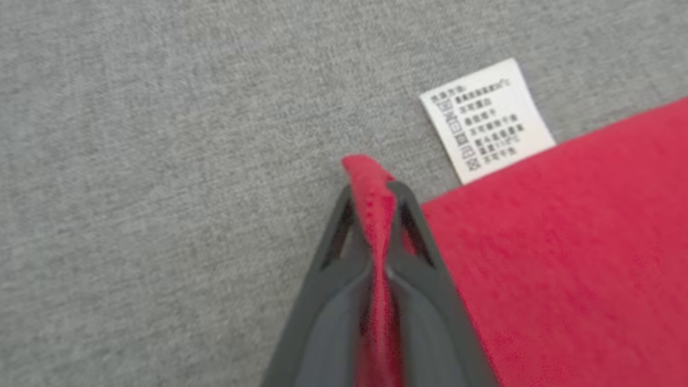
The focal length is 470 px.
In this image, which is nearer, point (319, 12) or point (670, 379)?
point (670, 379)

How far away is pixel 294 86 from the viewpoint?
0.114 metres

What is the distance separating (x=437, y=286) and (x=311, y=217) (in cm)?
3.7

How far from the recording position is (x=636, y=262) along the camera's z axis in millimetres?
96

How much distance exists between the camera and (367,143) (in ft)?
0.358

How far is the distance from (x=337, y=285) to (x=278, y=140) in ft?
0.146

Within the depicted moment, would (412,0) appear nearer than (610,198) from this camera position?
No

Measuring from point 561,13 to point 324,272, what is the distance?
0.317 ft

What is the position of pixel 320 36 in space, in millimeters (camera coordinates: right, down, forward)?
(-6, -40, 119)

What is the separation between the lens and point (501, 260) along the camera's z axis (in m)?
0.097

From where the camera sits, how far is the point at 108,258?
0.103 m

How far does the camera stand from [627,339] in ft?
0.297

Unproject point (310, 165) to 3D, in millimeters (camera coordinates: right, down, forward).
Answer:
(-8, -6, 108)

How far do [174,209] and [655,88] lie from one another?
0.122m

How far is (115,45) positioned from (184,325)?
7.1 cm

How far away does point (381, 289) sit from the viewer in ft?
0.269

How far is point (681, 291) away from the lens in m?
0.093

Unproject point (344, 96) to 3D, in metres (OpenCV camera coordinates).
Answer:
(0.000, -0.024, 0.113)

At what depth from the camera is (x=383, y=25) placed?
0.120 m

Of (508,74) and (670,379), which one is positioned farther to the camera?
(508,74)

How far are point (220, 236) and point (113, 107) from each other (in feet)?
0.137
